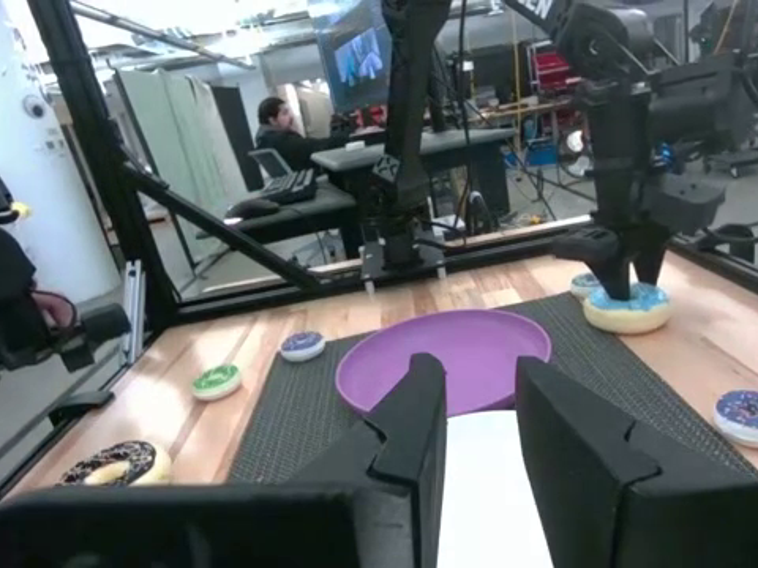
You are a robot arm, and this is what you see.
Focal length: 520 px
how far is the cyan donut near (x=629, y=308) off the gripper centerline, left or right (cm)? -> 18.1 centimeters to the right.
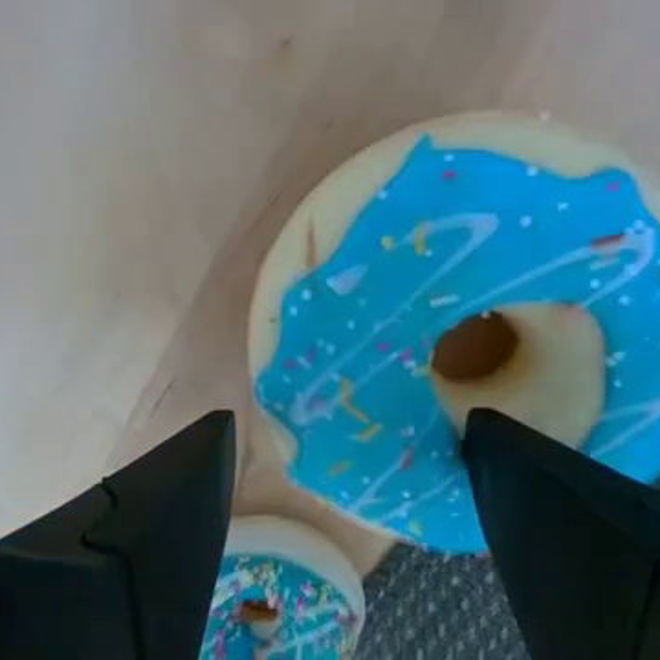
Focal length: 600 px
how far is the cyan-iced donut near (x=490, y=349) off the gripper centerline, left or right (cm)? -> 2.8 centimeters to the right.
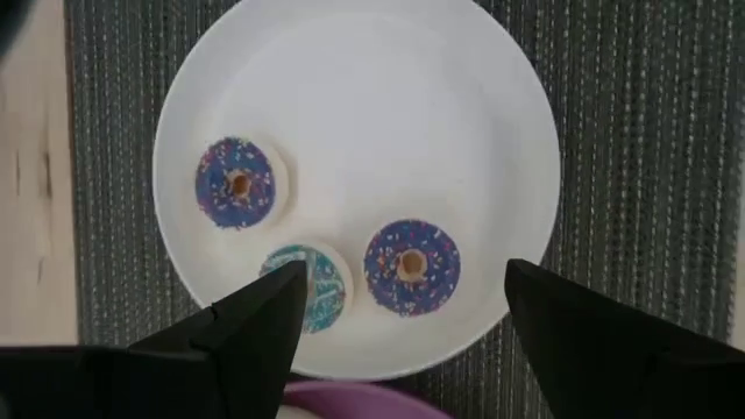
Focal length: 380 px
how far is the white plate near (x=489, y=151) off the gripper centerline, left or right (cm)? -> 4.6 centimeters to the right.
